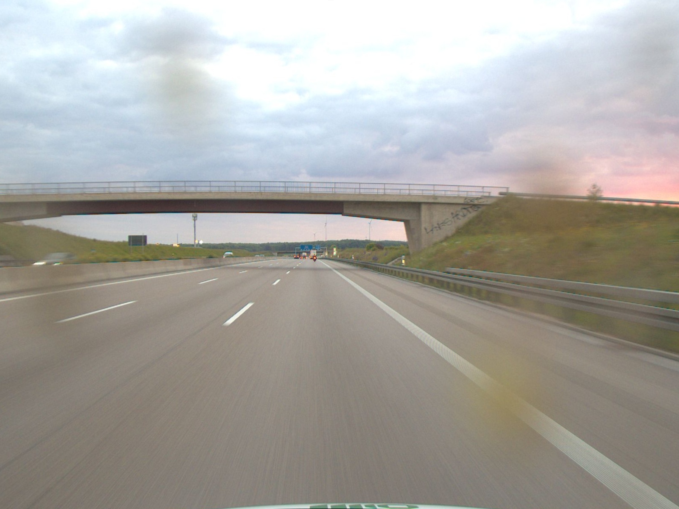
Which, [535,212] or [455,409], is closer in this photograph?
[455,409]

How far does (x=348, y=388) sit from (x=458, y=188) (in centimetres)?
6066

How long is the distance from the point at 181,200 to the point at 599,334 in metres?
58.1

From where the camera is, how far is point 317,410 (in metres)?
6.71

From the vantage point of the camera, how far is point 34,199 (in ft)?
213

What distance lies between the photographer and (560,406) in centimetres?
709

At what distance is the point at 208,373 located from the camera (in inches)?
337

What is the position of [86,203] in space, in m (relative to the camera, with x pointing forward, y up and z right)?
(66.72, 4.79, -24.80)

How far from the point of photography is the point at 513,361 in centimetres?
985

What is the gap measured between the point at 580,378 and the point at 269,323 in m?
7.58

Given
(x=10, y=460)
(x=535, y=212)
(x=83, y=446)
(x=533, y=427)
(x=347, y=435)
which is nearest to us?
(x=10, y=460)

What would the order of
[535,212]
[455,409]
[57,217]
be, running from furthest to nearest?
[57,217]
[535,212]
[455,409]

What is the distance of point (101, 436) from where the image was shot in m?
5.65

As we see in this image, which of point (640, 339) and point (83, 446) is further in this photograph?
point (640, 339)

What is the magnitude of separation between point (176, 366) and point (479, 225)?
2210 inches

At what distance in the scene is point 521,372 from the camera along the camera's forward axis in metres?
9.01

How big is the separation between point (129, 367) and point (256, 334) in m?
3.87

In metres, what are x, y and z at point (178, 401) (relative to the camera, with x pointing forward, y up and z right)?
(7.01, -1.43, -1.65)

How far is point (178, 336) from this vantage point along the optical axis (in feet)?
40.4

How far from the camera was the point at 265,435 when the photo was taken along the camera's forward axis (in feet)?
18.9

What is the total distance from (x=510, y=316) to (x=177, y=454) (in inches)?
521

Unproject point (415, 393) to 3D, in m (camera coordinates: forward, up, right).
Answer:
(7.57, -1.46, 0.83)
